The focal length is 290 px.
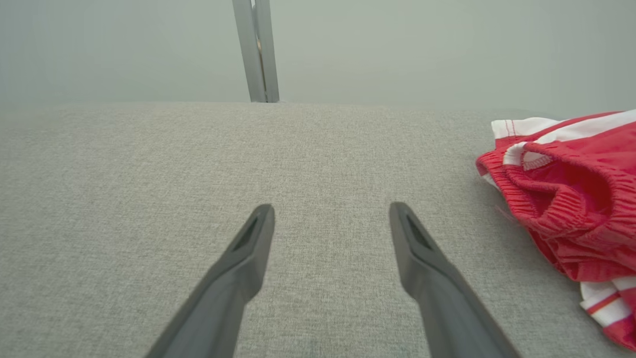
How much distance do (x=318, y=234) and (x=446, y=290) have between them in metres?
0.144

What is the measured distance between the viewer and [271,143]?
0.311 metres

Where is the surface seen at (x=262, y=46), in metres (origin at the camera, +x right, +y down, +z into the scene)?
(-0.122, -0.293, 0.662)

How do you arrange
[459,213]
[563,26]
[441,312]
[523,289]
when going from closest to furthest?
[441,312], [523,289], [459,213], [563,26]

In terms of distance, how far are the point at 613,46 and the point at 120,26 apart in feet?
3.466

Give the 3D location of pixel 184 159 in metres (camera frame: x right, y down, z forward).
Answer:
(-0.130, -0.019, 0.288)

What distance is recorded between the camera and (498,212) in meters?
0.228

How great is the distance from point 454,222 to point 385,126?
163 mm

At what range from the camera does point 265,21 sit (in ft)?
2.065

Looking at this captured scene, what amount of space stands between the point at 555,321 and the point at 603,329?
24 mm

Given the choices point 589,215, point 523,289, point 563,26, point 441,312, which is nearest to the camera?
point 441,312

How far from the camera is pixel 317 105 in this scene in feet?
1.351

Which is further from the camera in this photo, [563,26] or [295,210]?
[563,26]

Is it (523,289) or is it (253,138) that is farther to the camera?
(253,138)

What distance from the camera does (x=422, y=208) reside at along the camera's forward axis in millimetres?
232

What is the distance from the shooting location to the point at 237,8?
24.15 inches

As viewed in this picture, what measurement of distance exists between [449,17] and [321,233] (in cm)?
59.0

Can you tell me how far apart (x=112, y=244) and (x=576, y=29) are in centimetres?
84.5

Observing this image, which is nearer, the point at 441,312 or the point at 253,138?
the point at 441,312

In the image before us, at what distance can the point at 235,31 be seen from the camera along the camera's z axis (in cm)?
64.0

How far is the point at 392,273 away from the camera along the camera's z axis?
18.7 cm

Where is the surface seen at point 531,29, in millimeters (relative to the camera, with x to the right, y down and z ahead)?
(437, -306, 588)

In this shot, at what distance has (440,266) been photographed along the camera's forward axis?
7.8 centimetres
